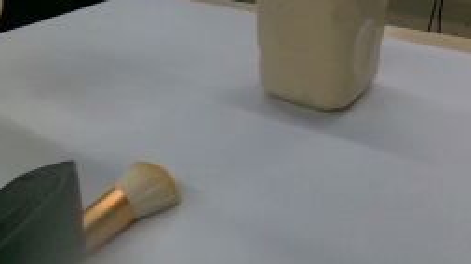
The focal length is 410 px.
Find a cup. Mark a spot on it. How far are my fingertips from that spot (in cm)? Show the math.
Where the fingertips would meet: at (273, 171), depth ≈ 11.2 cm
Cup: at (322, 25), depth ≈ 27.3 cm
Ahead = object depth − fingertip depth = 27.3 − 11.2 = 16.1 cm
Right of the fingertips ≈ 4.7 cm
Down from the fingertips ≈ -8.9 cm
Straight-line distance = √(ahead² + right² + down²) = √(16.1² + 4.7² + (-8.9)²) = 19.0 cm
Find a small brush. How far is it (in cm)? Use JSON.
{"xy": [131, 196], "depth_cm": 22.0}
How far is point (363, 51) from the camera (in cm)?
29.4
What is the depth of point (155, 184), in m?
0.224
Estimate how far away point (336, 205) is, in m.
0.230
